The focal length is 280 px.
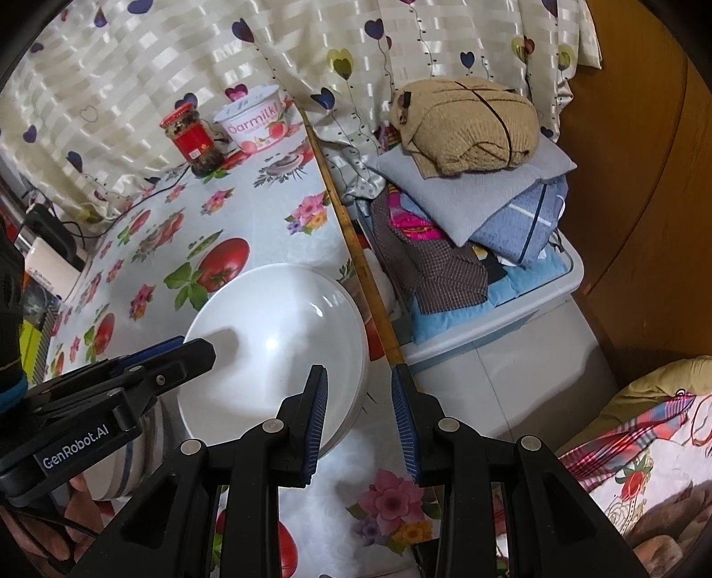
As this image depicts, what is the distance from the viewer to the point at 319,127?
1.539 feet

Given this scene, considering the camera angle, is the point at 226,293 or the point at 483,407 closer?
the point at 226,293

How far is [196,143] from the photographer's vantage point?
13.47 inches

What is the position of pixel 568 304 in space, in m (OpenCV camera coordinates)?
(0.765, 0.045, 0.775)

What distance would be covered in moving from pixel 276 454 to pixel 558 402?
0.921 m

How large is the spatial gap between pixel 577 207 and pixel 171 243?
94.6cm

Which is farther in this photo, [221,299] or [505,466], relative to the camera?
[221,299]

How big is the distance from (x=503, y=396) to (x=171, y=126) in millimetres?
1014

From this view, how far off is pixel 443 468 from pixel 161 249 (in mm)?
406

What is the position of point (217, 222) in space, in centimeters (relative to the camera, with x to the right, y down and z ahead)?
(-16.7, -8.2, 29.8)

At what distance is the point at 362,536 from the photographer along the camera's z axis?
11.0 cm

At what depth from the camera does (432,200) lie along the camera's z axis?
0.454 metres

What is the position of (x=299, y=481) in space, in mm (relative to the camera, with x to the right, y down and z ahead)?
(-16, 53, 62)

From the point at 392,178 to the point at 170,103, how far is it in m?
0.477

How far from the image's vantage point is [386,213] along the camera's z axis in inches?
21.77

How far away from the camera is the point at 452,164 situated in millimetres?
381

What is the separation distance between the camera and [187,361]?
119 mm

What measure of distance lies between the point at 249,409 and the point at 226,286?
0.074m

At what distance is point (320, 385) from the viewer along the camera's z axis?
0.337ft

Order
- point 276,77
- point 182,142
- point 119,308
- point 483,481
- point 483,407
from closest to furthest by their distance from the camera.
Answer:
point 483,481 < point 119,308 < point 182,142 < point 276,77 < point 483,407

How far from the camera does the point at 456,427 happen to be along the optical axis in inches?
2.92

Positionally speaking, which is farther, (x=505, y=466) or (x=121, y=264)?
(x=121, y=264)

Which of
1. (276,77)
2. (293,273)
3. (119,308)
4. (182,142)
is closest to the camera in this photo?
(293,273)
